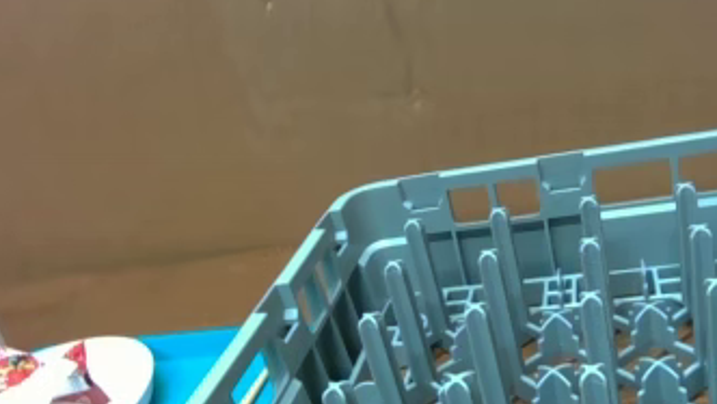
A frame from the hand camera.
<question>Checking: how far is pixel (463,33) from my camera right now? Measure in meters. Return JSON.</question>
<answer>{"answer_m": 0.579}</answer>
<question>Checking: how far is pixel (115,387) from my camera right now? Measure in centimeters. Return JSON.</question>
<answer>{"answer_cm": 48.1}</answer>
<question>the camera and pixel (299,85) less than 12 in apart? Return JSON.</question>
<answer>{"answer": false}</answer>
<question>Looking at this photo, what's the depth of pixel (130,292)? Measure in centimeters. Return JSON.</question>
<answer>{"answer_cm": 71.9}</answer>
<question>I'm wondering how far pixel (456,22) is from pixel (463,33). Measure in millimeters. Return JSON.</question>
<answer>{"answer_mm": 10}</answer>
